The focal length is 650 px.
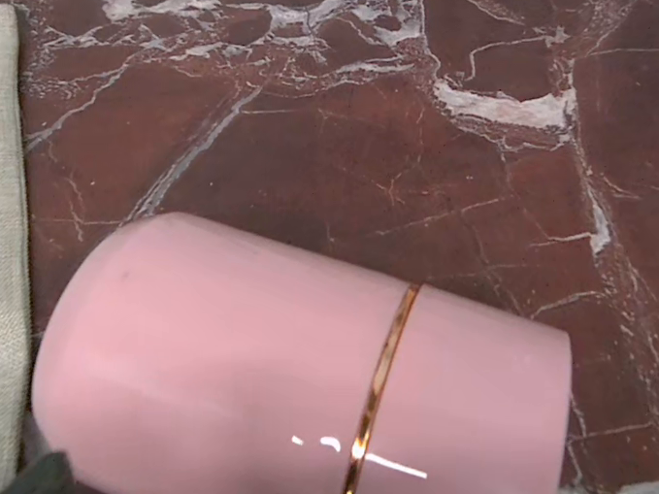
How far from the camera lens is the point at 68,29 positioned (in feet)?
1.055

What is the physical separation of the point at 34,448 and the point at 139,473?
6.4 cm

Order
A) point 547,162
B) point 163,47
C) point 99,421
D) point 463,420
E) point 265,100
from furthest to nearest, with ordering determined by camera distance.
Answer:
point 163,47
point 265,100
point 547,162
point 99,421
point 463,420

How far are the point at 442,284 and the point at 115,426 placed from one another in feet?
0.385

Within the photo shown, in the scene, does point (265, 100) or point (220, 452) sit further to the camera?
point (265, 100)

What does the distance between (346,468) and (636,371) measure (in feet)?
0.397

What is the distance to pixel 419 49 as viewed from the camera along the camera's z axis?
308 millimetres

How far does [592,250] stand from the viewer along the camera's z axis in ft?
0.786

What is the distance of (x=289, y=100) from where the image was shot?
0.290 metres

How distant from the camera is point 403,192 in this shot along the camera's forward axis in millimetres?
258

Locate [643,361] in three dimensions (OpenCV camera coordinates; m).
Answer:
(0.104, 0.034, 0.216)

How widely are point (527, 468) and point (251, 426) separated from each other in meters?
0.056

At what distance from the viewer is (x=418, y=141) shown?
27.3 centimetres

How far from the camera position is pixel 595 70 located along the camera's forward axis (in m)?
0.296

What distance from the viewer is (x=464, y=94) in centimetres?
28.9

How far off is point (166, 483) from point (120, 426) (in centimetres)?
1.5

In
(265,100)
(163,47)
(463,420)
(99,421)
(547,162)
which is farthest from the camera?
(163,47)

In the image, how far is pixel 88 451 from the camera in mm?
164

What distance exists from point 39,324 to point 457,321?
148 millimetres

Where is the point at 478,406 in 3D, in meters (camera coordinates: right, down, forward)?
(0.031, 0.029, 0.139)

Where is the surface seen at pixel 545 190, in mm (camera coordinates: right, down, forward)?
(87, -22, 256)

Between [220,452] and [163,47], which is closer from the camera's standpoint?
[220,452]
